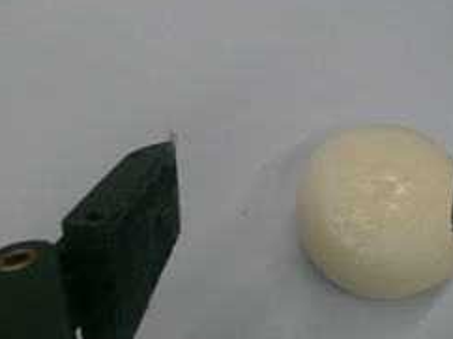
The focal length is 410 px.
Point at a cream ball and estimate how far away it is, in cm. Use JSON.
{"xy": [379, 240], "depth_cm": 13.7}
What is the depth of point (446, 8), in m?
0.27
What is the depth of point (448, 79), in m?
0.23
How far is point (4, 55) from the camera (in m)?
0.23
